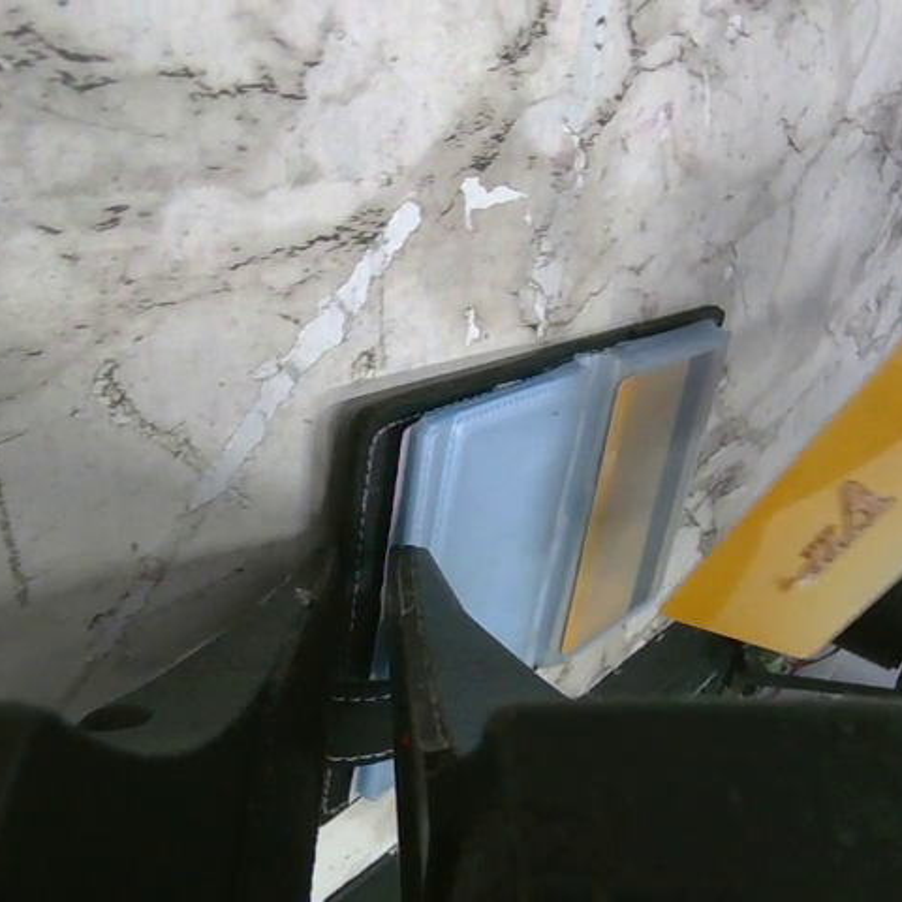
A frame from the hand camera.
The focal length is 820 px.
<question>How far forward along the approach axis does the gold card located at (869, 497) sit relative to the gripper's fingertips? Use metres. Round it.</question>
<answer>0.03 metres</answer>
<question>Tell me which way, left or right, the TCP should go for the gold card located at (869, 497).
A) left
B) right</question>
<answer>B)</answer>
